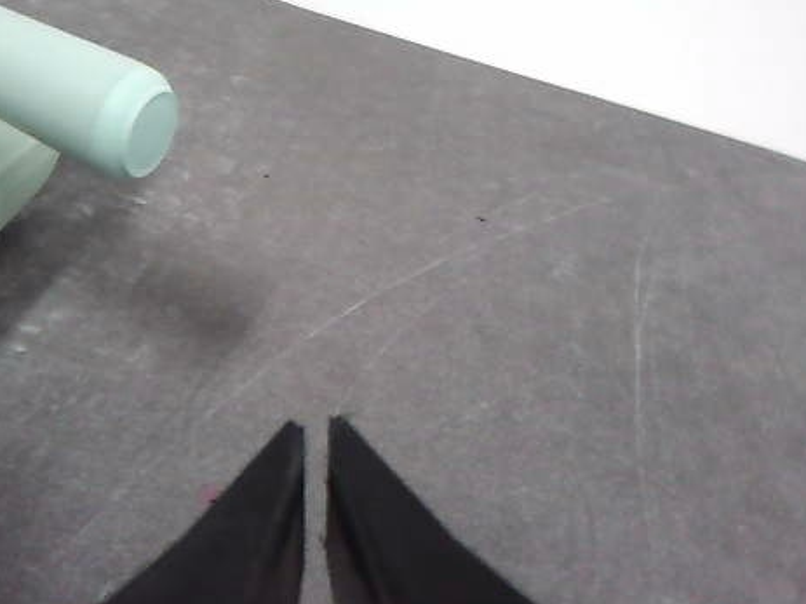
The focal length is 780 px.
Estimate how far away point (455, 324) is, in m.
0.365
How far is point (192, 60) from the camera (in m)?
0.541
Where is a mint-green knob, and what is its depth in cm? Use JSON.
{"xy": [103, 108], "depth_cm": 20.0}
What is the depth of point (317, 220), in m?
0.410
